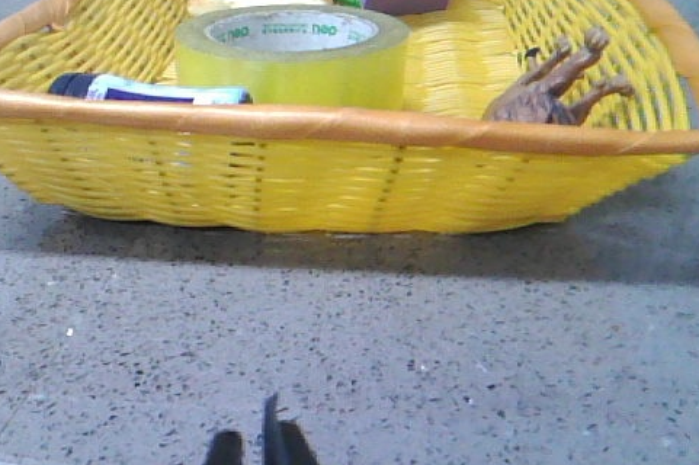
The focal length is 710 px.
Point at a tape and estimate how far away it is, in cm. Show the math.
Position in the image: (297, 55)
Edge pixels: (177, 48), (405, 59)
Span in pixels = √((405 - 177)² + (59 - 48)²) = 228 px
True span ≈ 10.2 cm
Depth = focal length · true span / span in pixels = 710 · 10.2 / 228 = 31.8 cm
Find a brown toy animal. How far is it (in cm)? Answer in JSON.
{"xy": [532, 99], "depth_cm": 27.6}
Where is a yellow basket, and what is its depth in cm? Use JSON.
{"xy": [426, 166], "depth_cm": 24.2}
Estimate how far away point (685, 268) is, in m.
0.265
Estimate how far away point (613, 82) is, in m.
0.283
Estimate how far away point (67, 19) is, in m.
0.388
